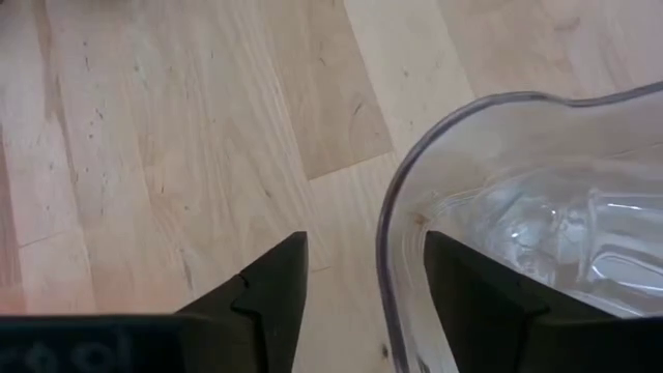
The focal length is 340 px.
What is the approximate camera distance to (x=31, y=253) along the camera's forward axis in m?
0.203

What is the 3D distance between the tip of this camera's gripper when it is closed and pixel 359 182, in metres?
0.066

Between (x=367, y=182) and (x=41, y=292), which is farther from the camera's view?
(x=41, y=292)

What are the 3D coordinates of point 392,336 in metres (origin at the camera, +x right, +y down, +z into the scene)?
(0.028, 0.070, 0.158)

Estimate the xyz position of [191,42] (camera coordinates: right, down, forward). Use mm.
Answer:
(-87, -89, 205)

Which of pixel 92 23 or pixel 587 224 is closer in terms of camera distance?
pixel 587 224

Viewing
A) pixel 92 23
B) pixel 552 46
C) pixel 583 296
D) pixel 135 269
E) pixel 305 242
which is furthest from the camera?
pixel 92 23

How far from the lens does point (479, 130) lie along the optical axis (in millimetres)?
164

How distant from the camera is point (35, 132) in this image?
21.6 centimetres

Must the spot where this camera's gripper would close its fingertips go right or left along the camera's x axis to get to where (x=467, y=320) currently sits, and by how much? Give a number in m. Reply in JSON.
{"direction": "right", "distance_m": 0.021}

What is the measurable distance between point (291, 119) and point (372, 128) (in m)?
0.045

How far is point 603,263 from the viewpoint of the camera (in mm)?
142

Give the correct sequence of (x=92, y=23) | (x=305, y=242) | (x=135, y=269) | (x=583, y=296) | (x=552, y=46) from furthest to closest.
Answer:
(x=92, y=23) > (x=135, y=269) > (x=552, y=46) > (x=583, y=296) > (x=305, y=242)

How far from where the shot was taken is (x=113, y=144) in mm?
204

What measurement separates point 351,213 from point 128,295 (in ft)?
0.436

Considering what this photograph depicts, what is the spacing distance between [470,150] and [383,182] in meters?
0.045

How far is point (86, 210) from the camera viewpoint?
200 mm

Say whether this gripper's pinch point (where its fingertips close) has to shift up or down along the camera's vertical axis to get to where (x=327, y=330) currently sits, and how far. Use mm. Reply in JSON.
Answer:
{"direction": "down", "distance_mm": 51}

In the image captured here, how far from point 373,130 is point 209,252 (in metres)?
0.109

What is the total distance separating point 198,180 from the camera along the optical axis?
18.9 cm

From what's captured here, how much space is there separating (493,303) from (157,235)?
0.179 meters

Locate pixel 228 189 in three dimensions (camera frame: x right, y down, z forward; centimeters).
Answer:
(-5.8, 0.0, 18.5)

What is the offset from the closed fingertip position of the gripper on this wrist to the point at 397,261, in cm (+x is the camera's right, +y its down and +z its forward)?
(2.1, 1.7, 5.3)

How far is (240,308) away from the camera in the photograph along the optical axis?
0.060 meters

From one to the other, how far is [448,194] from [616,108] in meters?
0.086

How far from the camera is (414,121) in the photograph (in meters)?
0.172

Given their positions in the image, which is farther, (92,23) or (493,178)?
(92,23)
